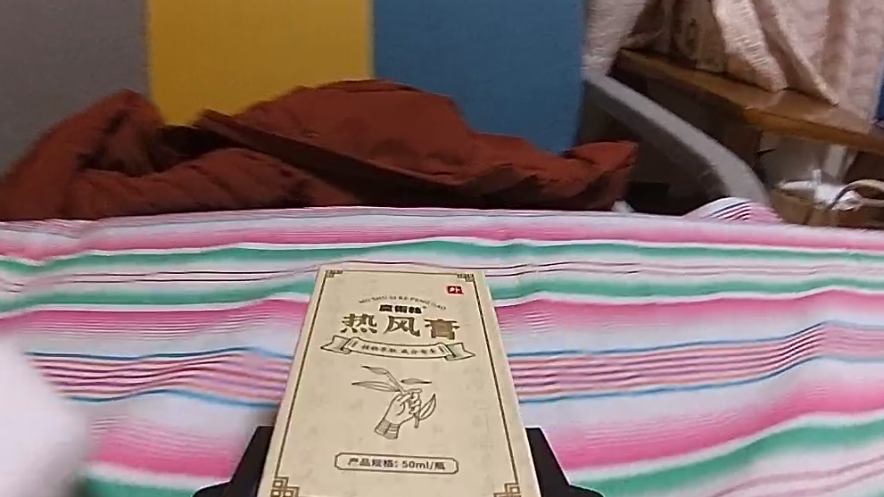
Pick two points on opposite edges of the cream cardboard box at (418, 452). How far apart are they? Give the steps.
Actual size ≈ 5.0 cm
Edges: (269, 449), (530, 455)
Size in pixels = sqrt((530 - 269)^2 + (455 - 449)^2) = 261 px
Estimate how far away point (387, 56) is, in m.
0.836
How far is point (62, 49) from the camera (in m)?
0.785
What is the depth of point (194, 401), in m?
0.229
